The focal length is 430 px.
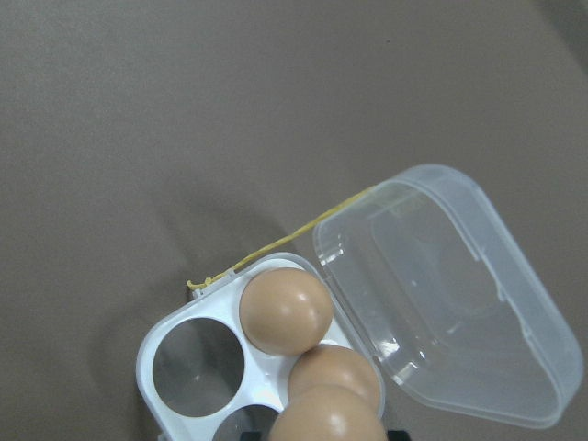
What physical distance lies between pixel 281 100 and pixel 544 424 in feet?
0.763

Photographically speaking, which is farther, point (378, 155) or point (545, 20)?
point (545, 20)

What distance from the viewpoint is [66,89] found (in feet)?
0.768

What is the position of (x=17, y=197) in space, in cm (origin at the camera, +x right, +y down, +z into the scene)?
(-13.5, -1.3, 20.9)

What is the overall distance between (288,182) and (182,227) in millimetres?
75

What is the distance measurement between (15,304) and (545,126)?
1.496 feet

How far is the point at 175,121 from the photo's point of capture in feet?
0.838

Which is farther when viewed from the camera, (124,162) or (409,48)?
(409,48)

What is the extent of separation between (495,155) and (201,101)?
10.10 inches

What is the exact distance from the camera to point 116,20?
10.19 inches

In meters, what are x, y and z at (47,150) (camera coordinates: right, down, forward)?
(-0.128, -0.038, 0.221)

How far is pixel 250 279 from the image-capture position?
21.1 cm

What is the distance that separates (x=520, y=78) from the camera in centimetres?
42.5

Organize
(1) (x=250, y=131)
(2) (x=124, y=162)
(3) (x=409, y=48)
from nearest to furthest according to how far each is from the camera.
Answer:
(2) (x=124, y=162), (1) (x=250, y=131), (3) (x=409, y=48)

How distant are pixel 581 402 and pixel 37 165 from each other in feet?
1.340

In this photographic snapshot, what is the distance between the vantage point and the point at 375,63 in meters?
0.343

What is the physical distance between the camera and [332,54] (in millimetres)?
326

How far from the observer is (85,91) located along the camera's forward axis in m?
0.238

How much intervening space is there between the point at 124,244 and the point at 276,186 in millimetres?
98

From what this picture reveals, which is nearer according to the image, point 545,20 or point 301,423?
point 301,423

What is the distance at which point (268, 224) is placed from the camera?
0.857 feet

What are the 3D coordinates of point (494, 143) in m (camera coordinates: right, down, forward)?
(0.177, -0.070, 0.378)

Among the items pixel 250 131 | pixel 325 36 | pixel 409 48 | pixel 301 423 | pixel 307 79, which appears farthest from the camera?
pixel 409 48
